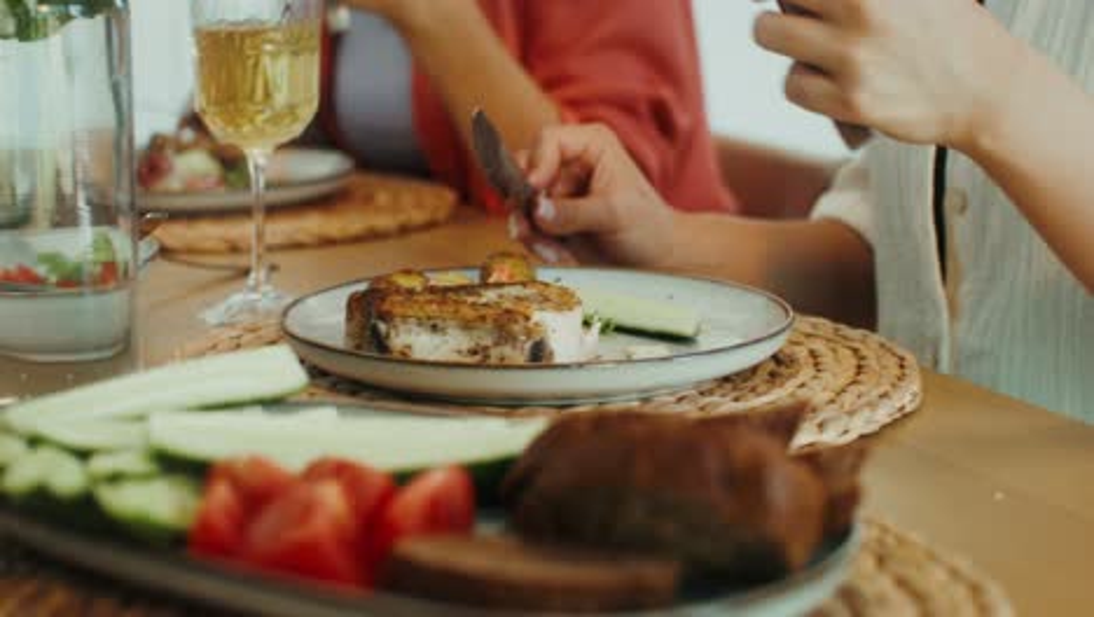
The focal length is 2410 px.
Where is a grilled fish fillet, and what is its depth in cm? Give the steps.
Position in the image: (473, 323)
Opposite edges: (347, 321), (594, 333)
Apparent size = √((594 - 347)² + (333 - 321)²) = 247 px
True size ≈ 12.5 cm
Distance = focal length × true size / apparent size = 2410 × 12.5 / 247 = 122.0 cm
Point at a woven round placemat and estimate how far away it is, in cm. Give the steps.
Position in the image: (805, 368)
Opposite edges: (181, 354), (917, 389)
Apparent size = √((917 - 181)² + (389 - 354)²) = 737 px
True size ≈ 38.5 cm
Distance = focal length × true size / apparent size = 2410 × 38.5 / 737 = 125.9 cm
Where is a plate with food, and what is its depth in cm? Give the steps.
Position in the image: (536, 330)
Opposite edges: (288, 335), (788, 330)
Apparent size = √((788 - 288)² + (335 - 330)²) = 500 px
True size ≈ 25.5 cm
Distance = focal length × true size / apparent size = 2410 × 25.5 / 500 = 122.9 cm
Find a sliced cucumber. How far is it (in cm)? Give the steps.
Position in the image: (347, 442)
Opposite edges: (150, 438), (534, 438)
Apparent size = 534 - 150 = 384 px
True size ≈ 15.5 cm
Distance = focal length × true size / apparent size = 2410 × 15.5 / 384 = 97.3 cm
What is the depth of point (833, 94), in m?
1.339
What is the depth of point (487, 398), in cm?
119.4
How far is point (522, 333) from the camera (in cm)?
120.9
